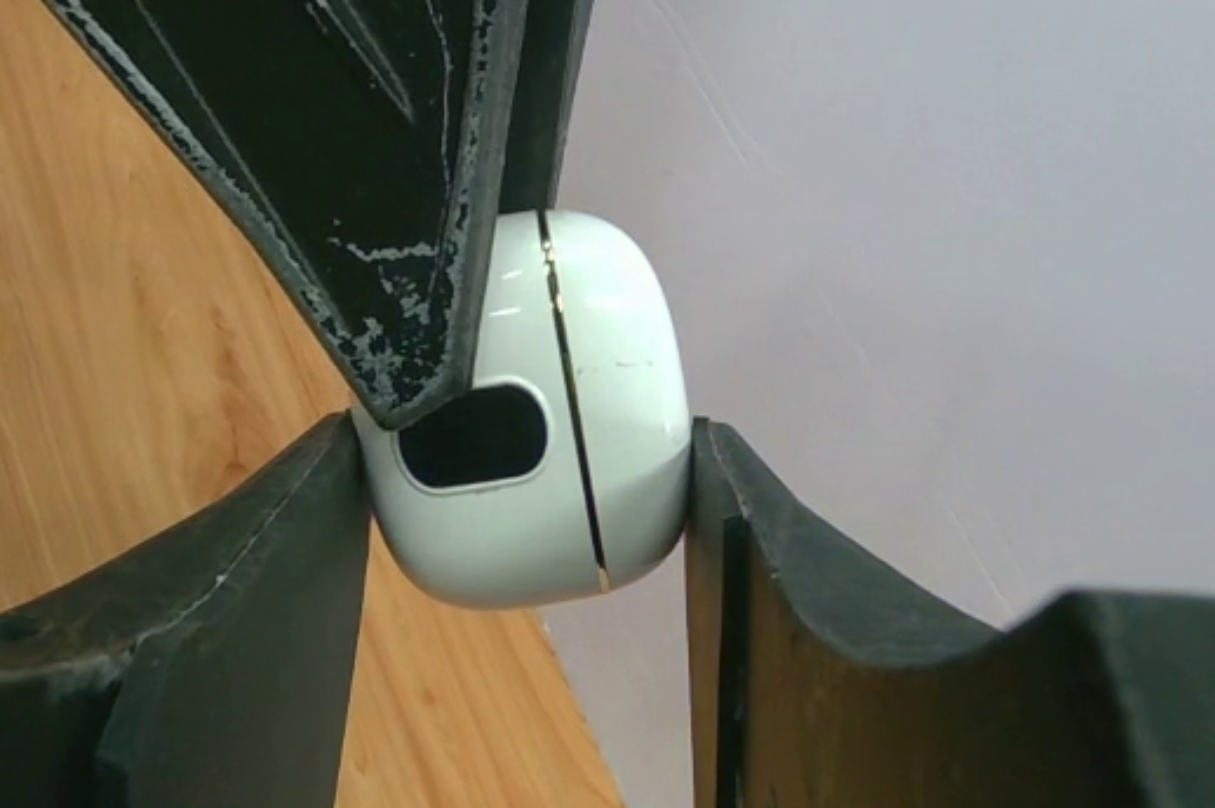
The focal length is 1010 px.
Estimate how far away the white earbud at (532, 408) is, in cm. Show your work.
Physical size ≈ 4.2 cm
Edge pixels: (365, 444), (682, 376)
Size in pixels = sqrt((682 - 365)^2 + (444 - 376)^2) = 324 px
Depth = focal length * physical size / size in pixels = 1010 * 4.2 / 324 = 13.1 cm
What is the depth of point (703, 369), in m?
0.506
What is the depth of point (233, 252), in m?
0.547
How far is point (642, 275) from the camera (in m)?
0.134
